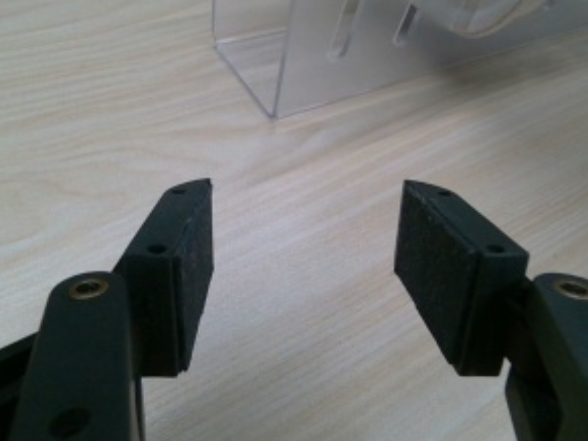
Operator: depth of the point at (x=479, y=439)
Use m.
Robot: 0.139 meters
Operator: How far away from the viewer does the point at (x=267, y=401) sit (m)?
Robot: 0.135 meters
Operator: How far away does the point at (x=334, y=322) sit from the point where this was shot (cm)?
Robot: 15.3 centimeters
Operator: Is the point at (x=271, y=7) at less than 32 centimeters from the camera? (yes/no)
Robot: Yes
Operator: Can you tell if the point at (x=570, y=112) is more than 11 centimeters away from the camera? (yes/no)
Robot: Yes
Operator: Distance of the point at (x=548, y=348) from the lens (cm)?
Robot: 6.6 centimeters
